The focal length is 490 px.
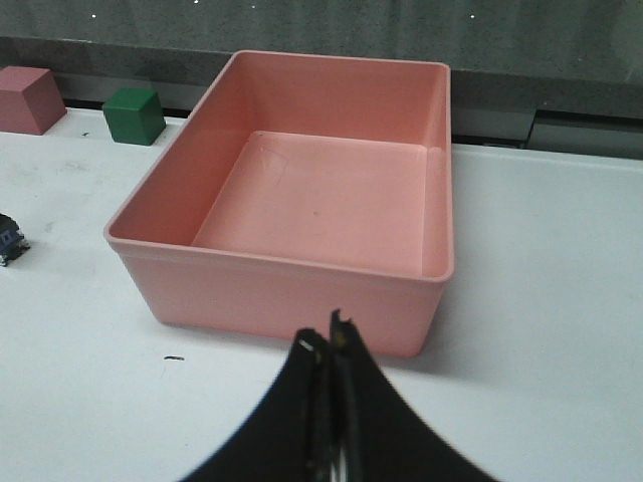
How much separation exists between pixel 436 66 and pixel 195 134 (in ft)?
0.86

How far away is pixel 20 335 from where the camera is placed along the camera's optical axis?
0.41m

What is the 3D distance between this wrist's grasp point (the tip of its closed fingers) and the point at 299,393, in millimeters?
34

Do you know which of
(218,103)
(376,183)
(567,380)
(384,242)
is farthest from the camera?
(376,183)

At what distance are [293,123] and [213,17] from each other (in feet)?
0.61

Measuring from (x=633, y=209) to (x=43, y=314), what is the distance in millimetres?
572

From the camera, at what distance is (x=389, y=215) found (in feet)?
1.66

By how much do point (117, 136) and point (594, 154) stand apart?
57.0 cm

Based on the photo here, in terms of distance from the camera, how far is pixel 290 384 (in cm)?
8.7

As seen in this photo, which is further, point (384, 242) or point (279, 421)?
point (384, 242)

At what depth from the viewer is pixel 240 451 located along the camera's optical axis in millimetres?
68

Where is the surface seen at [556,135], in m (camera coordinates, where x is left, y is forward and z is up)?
(-0.277, 0.581, 0.110)

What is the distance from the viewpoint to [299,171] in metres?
0.56

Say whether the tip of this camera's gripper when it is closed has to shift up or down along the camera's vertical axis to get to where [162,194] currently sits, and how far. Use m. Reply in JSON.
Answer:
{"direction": "up", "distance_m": 0.061}

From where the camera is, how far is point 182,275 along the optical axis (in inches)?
14.04

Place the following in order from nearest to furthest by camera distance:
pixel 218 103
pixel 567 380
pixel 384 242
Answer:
pixel 567 380
pixel 384 242
pixel 218 103

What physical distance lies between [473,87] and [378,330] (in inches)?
12.80

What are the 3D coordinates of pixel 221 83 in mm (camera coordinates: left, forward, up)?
(101, 517, 152)

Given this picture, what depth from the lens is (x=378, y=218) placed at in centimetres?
50.3

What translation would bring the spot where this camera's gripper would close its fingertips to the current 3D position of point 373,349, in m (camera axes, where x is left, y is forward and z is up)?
(-0.040, 0.267, -0.062)

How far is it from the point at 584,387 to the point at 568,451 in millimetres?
55

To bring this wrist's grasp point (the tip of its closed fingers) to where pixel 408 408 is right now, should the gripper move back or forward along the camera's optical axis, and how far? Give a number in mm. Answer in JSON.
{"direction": "back", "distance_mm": 37}

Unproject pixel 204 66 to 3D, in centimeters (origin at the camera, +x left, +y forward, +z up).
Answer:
(13.6, 59.4, 19.4)

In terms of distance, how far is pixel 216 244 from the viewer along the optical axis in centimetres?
47.8

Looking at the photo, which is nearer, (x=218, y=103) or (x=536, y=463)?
(x=536, y=463)

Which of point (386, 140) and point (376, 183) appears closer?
point (376, 183)

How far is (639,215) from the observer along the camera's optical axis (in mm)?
506
